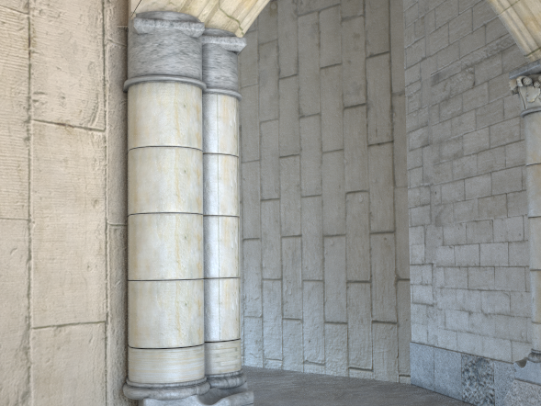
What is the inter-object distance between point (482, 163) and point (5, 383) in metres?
3.10

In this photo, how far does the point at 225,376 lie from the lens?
301 cm

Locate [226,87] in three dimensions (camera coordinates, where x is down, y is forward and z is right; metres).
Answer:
(-0.44, 3.11, -0.16)

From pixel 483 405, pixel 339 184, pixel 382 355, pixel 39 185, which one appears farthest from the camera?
pixel 339 184

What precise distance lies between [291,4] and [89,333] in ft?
15.0

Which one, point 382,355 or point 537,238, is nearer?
point 537,238

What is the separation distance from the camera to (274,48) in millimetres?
6997

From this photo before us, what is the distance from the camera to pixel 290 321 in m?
6.71

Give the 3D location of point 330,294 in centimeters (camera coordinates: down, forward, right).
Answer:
(72, 638, 47)

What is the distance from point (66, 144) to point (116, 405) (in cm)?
94

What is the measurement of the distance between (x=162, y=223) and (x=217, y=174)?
33 cm

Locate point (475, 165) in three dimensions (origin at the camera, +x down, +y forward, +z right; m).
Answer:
(-0.23, 4.84, 1.24)

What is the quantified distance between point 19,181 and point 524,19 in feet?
7.26

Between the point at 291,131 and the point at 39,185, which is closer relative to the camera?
the point at 39,185

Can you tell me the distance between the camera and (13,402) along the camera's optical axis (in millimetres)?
2610

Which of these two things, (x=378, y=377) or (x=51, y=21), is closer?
(x=51, y=21)

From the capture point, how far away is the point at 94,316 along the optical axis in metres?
2.90

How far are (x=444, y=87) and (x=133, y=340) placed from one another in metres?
3.14

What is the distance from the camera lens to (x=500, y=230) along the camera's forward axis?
4.54 m

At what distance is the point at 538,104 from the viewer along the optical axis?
3474 millimetres

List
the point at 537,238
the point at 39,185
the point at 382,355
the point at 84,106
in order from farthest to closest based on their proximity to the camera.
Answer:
the point at 382,355
the point at 537,238
the point at 84,106
the point at 39,185

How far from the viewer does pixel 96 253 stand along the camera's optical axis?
2924mm

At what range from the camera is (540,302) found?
344 cm
